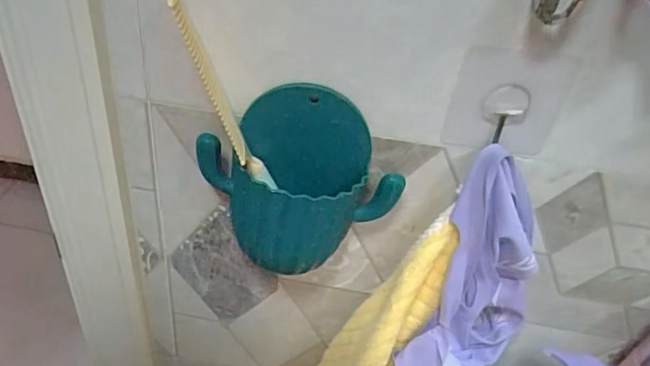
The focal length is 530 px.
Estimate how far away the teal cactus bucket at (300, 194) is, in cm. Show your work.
Edge pixels: (247, 107), (339, 246)
Actual size ≈ 11.4 cm
Size in the image = sqrt((339 - 247)^2 + (246 - 107)^2) = 167 px
Distance from the camera = focal length * actual size / size in the image = 530 * 11.4 / 167 = 36.2 cm
